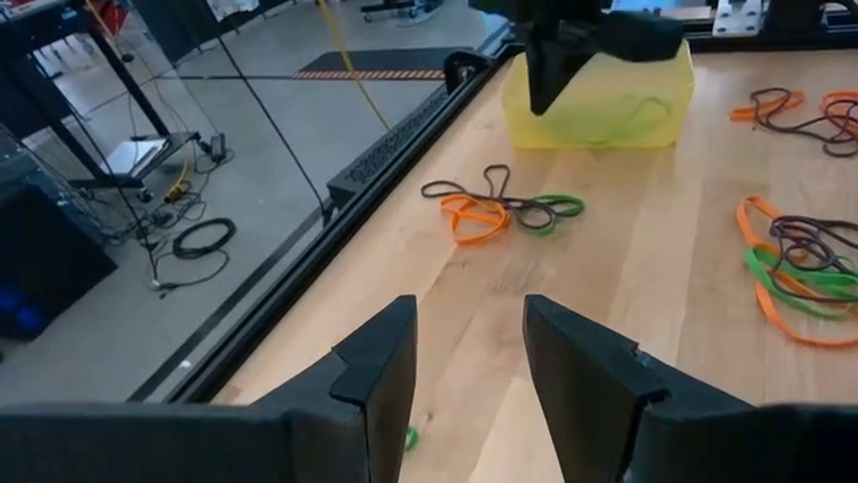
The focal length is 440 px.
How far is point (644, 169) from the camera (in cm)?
42.5
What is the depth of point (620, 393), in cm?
6.3
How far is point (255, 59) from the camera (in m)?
4.09
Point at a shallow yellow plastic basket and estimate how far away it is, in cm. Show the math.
Position in the image: (621, 105)
Opposite edges: (504, 107), (692, 93)
Size in pixels = √((692 − 504)² + (107 − 93)²) = 189 px
True size ≈ 17.7 cm
Depth = focal length × true size / size in pixels = 440 × 17.7 / 189 = 41.2 cm
